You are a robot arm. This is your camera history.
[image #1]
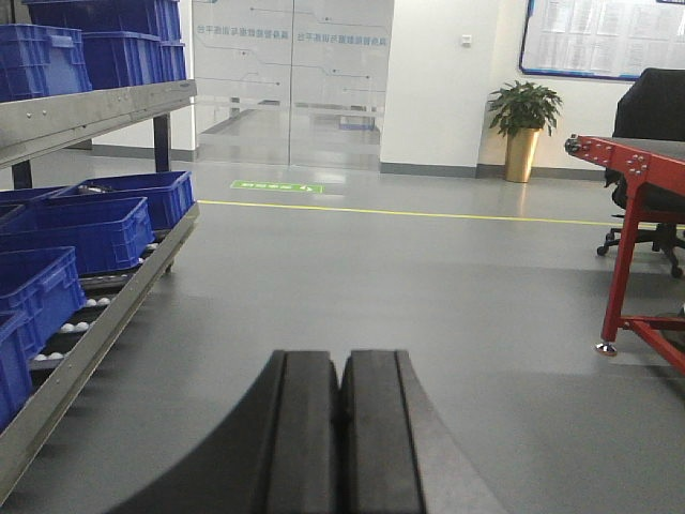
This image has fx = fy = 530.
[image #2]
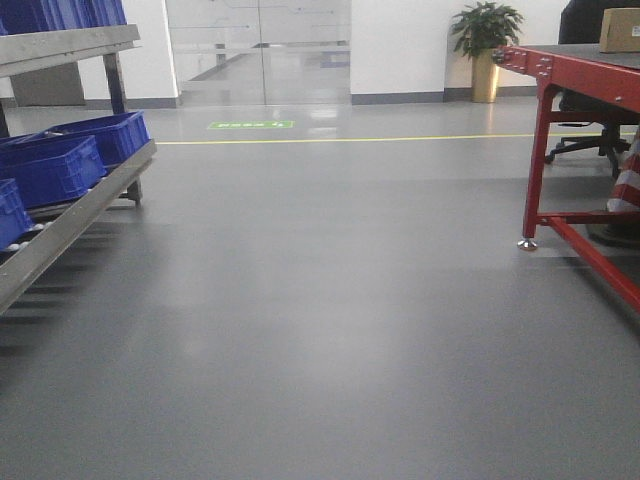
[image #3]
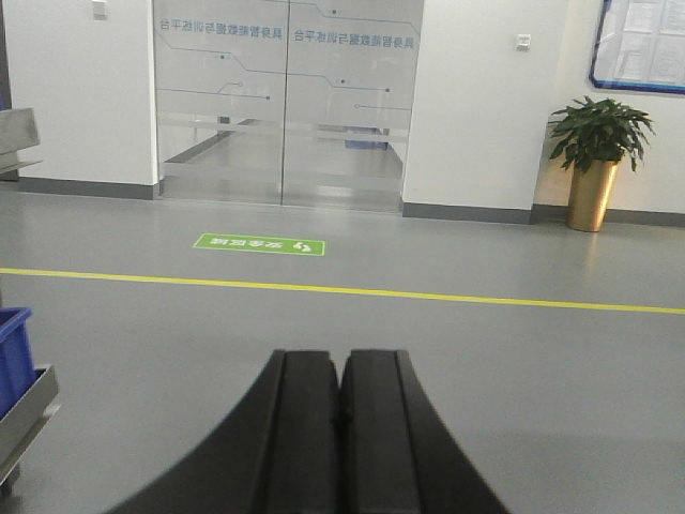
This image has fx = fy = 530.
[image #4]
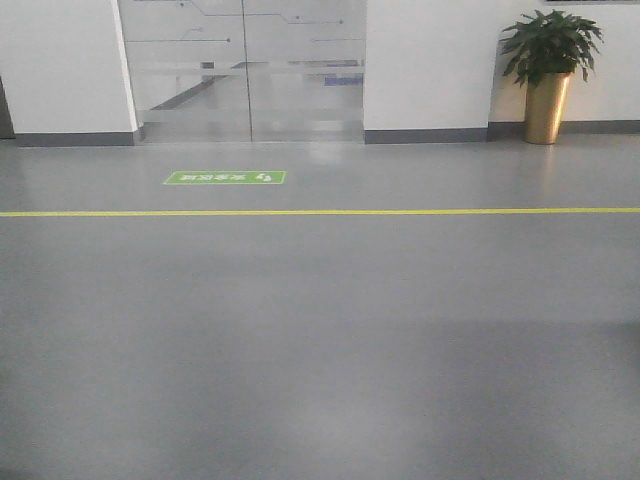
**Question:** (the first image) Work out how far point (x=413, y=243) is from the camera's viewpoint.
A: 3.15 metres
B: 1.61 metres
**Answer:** A

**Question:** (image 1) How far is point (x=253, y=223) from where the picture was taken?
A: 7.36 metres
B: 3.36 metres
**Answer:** B

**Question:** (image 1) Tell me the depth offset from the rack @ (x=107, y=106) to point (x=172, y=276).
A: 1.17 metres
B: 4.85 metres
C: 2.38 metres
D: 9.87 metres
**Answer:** A

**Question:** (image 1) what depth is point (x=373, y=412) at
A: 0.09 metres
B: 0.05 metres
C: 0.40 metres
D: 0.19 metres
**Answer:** A

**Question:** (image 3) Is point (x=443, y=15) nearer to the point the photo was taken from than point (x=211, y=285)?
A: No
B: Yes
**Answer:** A

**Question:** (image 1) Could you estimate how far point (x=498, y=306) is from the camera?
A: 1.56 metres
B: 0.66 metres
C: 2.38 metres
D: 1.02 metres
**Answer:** C

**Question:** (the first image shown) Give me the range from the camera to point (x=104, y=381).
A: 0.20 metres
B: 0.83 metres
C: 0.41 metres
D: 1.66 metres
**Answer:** D

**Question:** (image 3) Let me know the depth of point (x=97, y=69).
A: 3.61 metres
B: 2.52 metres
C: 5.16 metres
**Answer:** A

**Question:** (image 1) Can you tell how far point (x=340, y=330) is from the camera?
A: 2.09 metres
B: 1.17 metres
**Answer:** A

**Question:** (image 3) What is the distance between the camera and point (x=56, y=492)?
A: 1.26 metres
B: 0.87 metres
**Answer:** A

